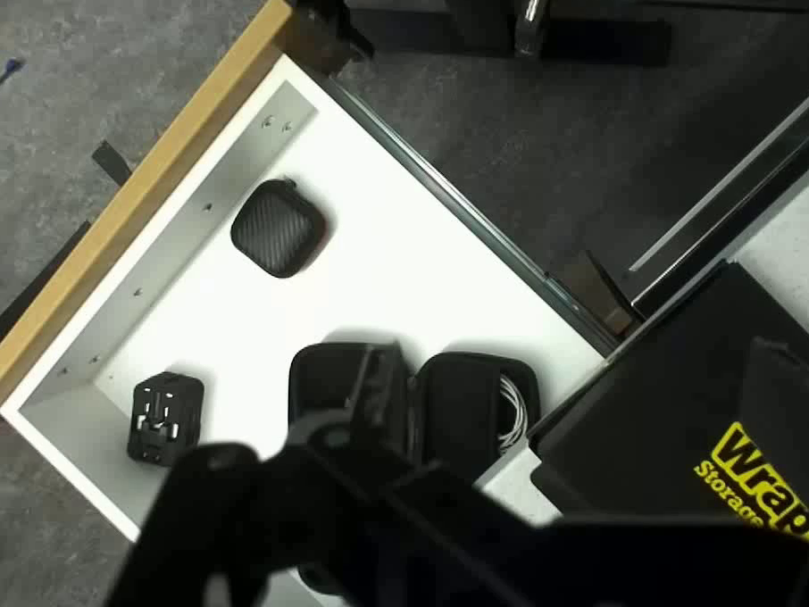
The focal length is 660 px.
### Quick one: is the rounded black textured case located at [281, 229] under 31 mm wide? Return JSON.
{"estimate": false}

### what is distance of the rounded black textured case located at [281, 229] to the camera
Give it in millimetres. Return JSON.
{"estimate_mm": 571}

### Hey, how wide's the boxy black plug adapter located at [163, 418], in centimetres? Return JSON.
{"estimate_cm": 6.5}

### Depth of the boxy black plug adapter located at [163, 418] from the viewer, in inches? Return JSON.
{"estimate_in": 24.2}

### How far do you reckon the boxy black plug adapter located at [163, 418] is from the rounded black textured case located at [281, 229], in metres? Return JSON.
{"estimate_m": 0.216}

